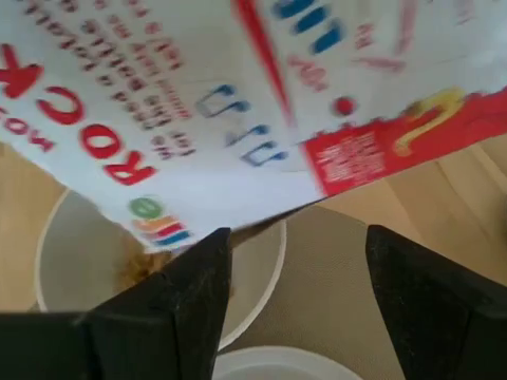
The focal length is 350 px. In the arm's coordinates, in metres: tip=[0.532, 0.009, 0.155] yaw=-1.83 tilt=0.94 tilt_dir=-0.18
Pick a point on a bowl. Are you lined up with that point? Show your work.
Bowl: at (74, 276)
Where the gripper would land if lowered vertically: (303, 339)
Gap right in the picture ≈ -0.147 m
Gap up in the picture ≈ 0.030 m
Picture right, in the arm's axes = (cos(yaw), sin(yaw)) = (cos(-1.83), sin(-1.83)) = (-0.256, -0.967)
Picture up, in the arm's axes = (-sin(yaw), cos(yaw)) = (0.967, -0.256)
Move = gap right × picture right + gap up × picture up = -0.147 × (-0.256, -0.967) + 0.030 × (0.967, -0.256) = (0.067, 0.134) m
New position = tip + move = (0.532, 0.009) + (0.067, 0.134) = (0.599, 0.143) m
Length of the move = √(0.067² + 0.134²) = 0.150 m
Lined up (within 0.02 m)? 0.150 ≥ 0.02, so no
